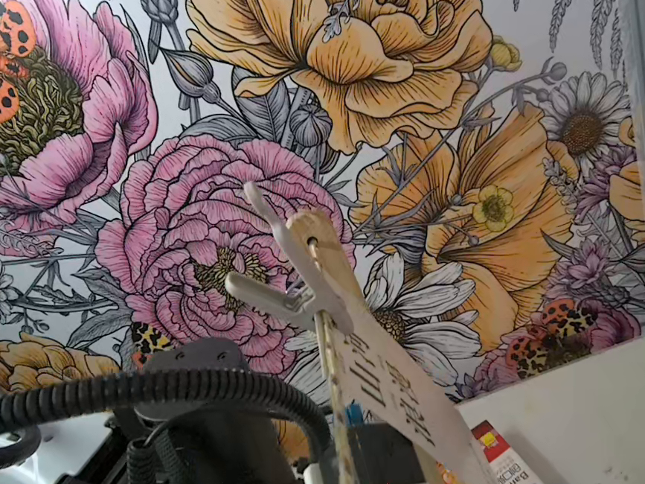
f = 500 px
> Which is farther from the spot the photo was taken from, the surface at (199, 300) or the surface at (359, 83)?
The surface at (199, 300).
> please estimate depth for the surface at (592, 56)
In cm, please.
About 58.5cm.
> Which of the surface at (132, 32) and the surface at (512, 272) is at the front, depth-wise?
The surface at (132, 32).
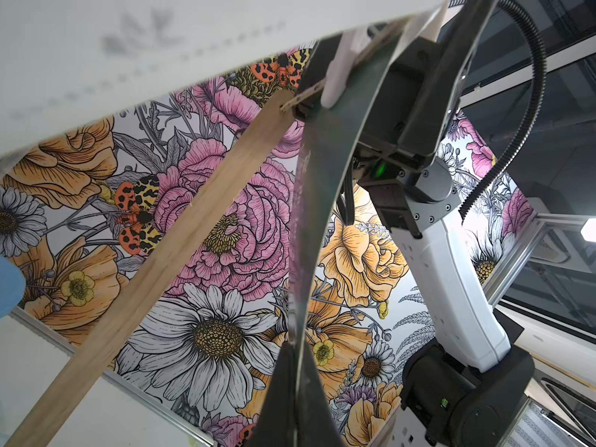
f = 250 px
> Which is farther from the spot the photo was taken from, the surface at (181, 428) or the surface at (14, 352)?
The surface at (181, 428).
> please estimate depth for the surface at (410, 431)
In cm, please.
About 29.3cm.
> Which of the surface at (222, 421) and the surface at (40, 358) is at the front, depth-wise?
The surface at (40, 358).
